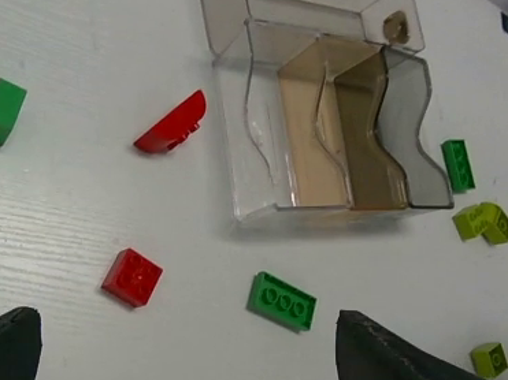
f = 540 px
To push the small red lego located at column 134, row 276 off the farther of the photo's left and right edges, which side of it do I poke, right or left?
left

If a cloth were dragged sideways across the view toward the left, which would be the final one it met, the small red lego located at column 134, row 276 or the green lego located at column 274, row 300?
the small red lego

